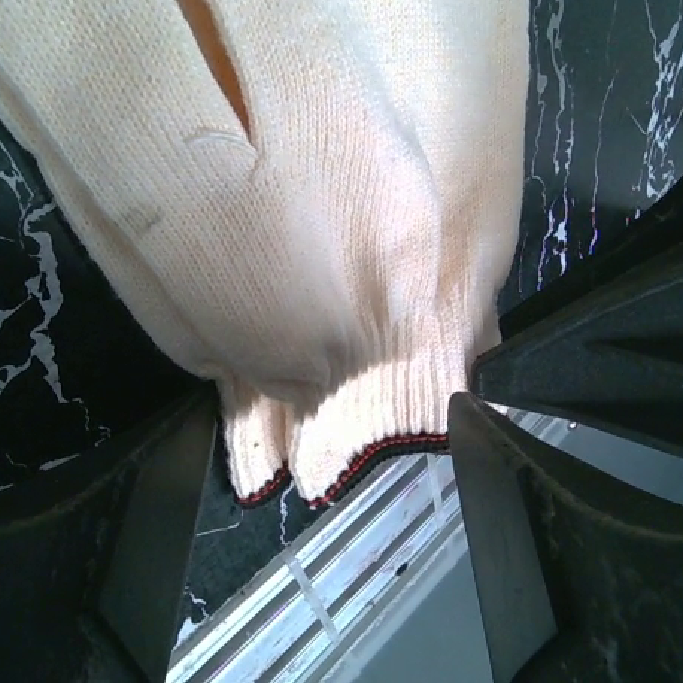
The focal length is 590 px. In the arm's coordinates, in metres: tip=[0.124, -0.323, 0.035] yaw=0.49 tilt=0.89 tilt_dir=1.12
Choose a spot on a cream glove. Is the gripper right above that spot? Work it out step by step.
Cream glove: at (287, 164)
Where the gripper would land: (324, 400)
Gap right in the picture ≈ -0.010 m
Gap up in the picture ≈ 0.060 m
Picture right, in the arm's axes = (cos(yaw), sin(yaw)) = (cos(0.49), sin(0.49)) = (0.882, 0.471)
Picture up, in the arm's axes = (-sin(yaw), cos(yaw)) = (-0.471, 0.882)
Move = gap right · picture right + gap up · picture up = -0.010 · (0.882, 0.471) + 0.060 · (-0.471, 0.882) = (-0.037, 0.048) m
New position = tip + move = (0.124, -0.323) + (-0.037, 0.048) = (0.087, -0.275) m
Distance to move = √((-0.037)² + 0.048²) = 0.061 m
Lined up (within 0.02 m)? 0.061 ≥ 0.02, so no
